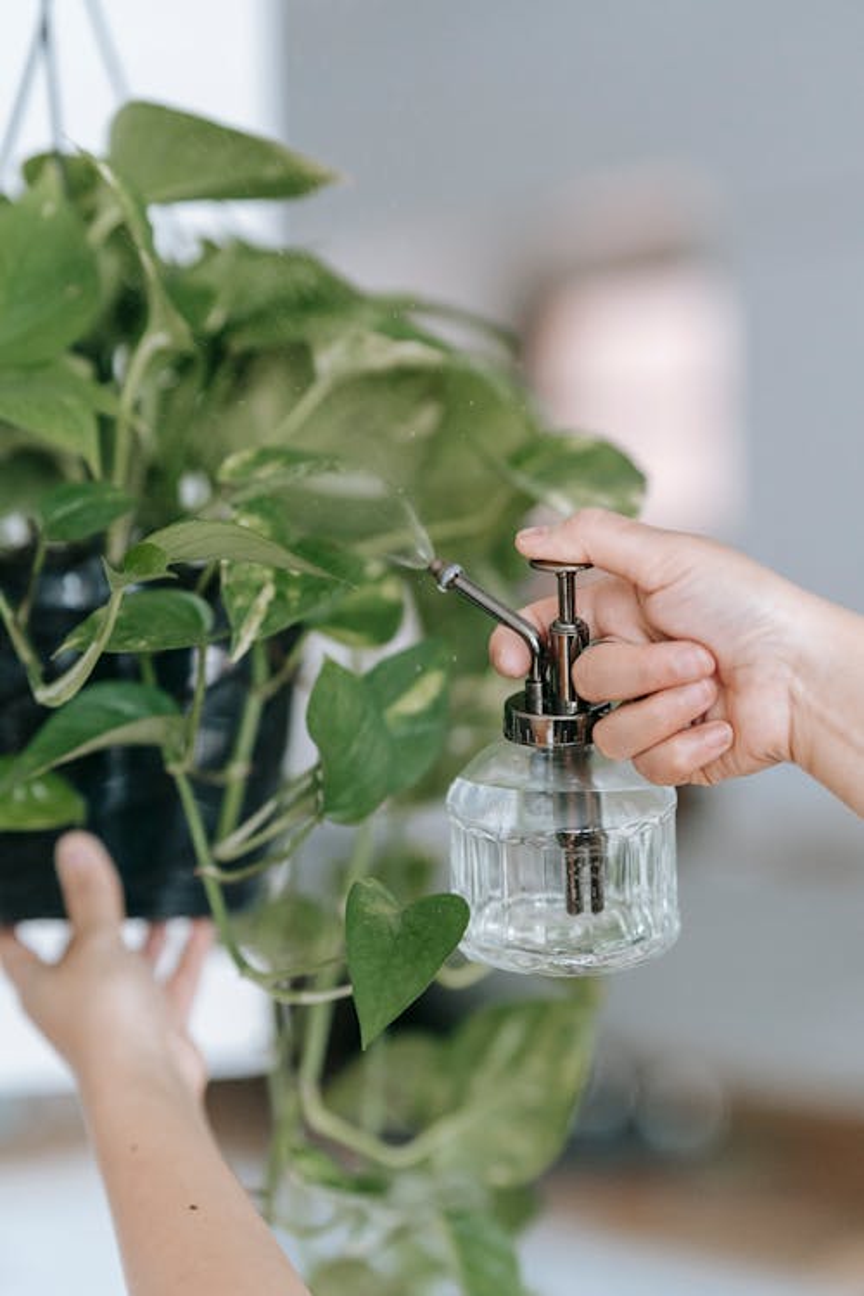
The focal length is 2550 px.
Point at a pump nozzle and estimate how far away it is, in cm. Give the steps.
Position in the image: (503, 617)
Endpoints: (439, 559), (541, 711)
Apparent span = sqrt((541 - 439)^2 + (711 - 559)^2) = 183 px
Actual span ≈ 6.1 cm
Depth = focal length * actual span / apparent span = 2550 * 6.1 / 183 = 85.0 cm
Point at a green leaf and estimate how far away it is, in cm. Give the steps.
Position in the image: (204, 159)
Endpoints: (111, 140), (334, 178)
Apparent span = sqrt((334 - 111)^2 + (178 - 140)^2) = 226 px
Actual span ≈ 9.1 cm
Depth = focal length * actual span / apparent span = 2550 * 9.1 / 226 = 102.7 cm
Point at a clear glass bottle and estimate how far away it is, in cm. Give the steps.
Position in the image: (559, 823)
Endpoints: (534, 564), (583, 972)
Apparent span = sqrt((583 - 534)^2 + (972 - 564)^2) = 411 px
Actual span ≈ 13.7 cm
Depth = focal length * actual span / apparent span = 2550 * 13.7 / 411 = 85.0 cm
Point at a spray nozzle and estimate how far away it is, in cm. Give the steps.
Position in the image: (548, 659)
Endpoints: (458, 564), (574, 743)
Apparent span = sqrt((574 - 458)^2 + (743 - 564)^2) = 213 px
Actual span ≈ 7.2 cm
Depth = focal length * actual span / apparent span = 2550 * 7.2 / 213 = 86.2 cm
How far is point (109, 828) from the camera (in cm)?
106.6
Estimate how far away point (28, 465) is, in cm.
109.7
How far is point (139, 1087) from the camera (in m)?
0.997
